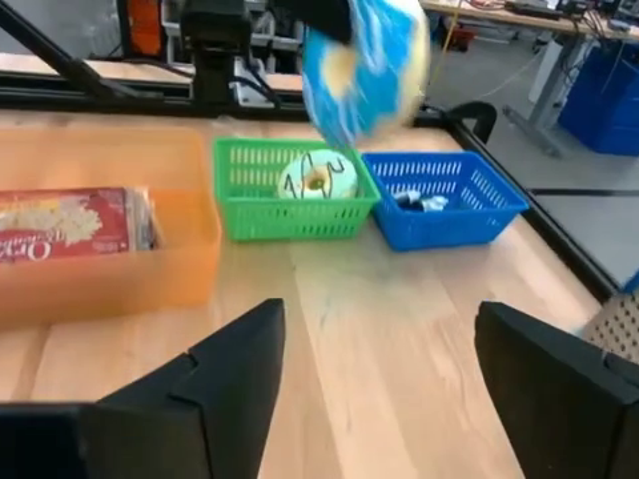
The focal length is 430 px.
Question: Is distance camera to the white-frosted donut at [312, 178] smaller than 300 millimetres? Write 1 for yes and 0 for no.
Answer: 0

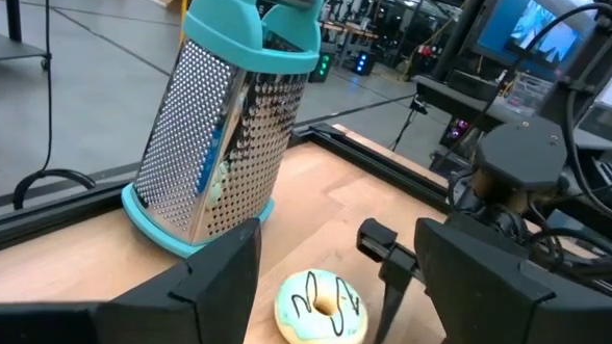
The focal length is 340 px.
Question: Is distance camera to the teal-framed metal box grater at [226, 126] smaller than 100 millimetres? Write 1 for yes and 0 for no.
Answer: 0

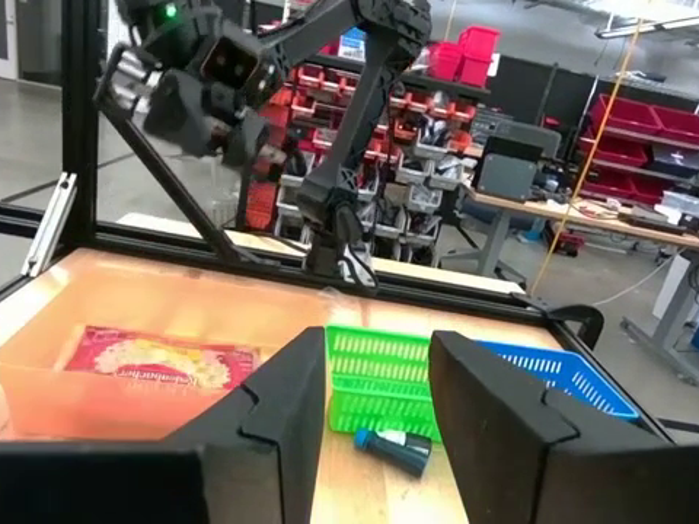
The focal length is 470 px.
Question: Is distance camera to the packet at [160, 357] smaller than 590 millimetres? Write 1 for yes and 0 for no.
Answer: 1

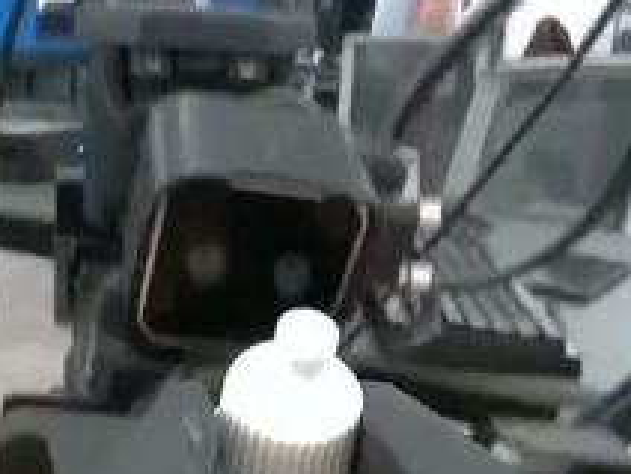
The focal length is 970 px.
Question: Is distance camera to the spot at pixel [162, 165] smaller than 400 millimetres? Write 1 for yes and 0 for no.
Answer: 1

